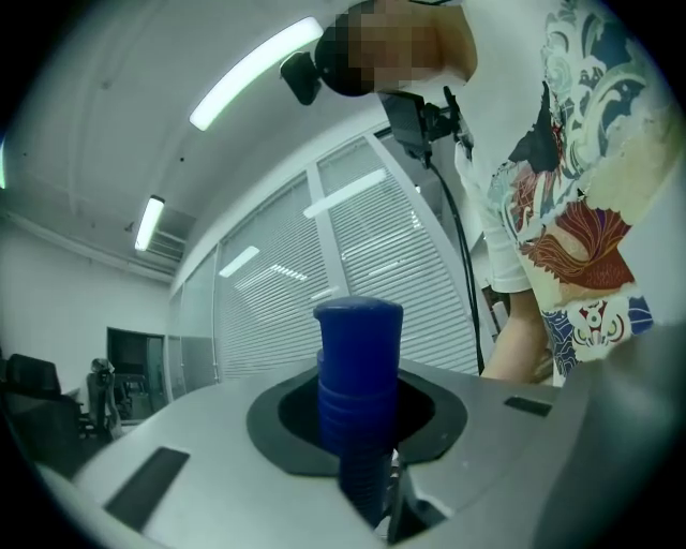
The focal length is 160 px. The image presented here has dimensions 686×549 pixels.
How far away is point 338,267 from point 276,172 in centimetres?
126.4

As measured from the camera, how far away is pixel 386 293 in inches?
25.48

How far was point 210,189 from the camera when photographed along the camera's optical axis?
207.7 centimetres

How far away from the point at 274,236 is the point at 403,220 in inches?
33.93

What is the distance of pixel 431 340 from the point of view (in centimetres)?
53.0

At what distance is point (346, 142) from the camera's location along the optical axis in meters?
0.982

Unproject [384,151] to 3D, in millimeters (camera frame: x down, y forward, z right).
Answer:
(-746, 821, 222)

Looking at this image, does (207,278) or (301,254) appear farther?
(207,278)

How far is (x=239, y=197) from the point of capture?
1.543 metres

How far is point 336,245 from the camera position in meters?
0.794

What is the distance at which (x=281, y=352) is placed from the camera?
80.4 cm

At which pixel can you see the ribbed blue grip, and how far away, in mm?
(357, 365), 58 mm

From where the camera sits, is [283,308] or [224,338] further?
[224,338]

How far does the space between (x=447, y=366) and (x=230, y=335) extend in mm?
1372

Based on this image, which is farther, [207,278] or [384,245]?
[207,278]

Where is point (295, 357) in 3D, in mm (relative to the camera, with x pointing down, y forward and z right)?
(419, 759, -265)

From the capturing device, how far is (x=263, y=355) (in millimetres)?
855

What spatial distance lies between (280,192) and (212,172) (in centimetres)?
189.2
